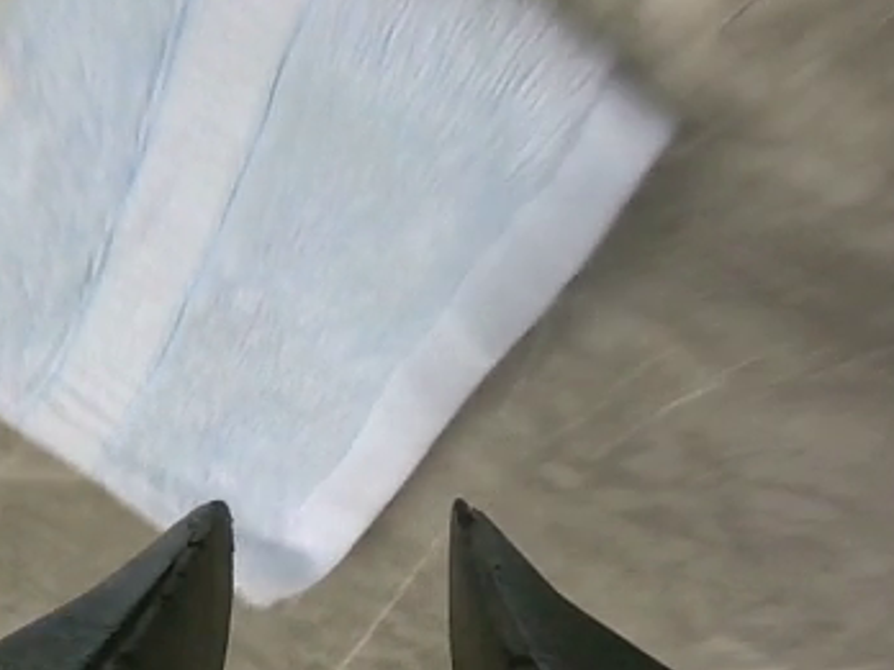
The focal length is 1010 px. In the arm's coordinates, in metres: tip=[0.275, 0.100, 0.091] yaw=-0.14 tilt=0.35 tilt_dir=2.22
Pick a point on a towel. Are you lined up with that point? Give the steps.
Towel: pixel (114, 101)
Where the gripper would land: (443, 278)
Offset right in the image ~ -0.070 m
Offset up in the image ~ 0.032 m
Image right, in the arm's axes = (cos(yaw), sin(yaw)) = (cos(-0.14), sin(-0.14)) = (0.990, -0.140)
Image up, in the arm's axes = (-sin(yaw), cos(yaw)) = (0.140, 0.990)
Move = offset right * image right + offset up * image up = -0.070 * (0.990, -0.140) + 0.032 * (0.140, 0.990) = (-0.065, 0.041) m
Target = tip + move = (0.275, 0.100) + (-0.065, 0.041) = (0.210, 0.141) m
Distance to move = sqrt((-0.065)**2 + 0.041**2) = 0.077 m
Lined up (within 0.02 m)? 0.077 >= 0.02, so no
